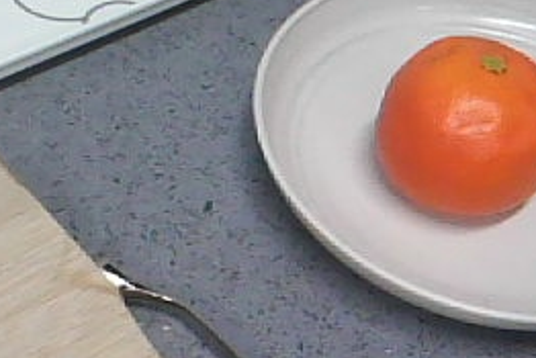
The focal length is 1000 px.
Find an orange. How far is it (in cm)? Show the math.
Pixel: (469, 125)
Opposite edges: (469, 37), (469, 215)
Size in pixels = 215 − 37 = 178 px
Actual size ≈ 6.8 cm
Distance = focal length × actual size ÷ size in pixels = 1000 × 6.8 ÷ 178 = 38.2 cm
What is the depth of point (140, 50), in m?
0.444
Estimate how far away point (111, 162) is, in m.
0.401
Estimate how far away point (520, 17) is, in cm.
47.0
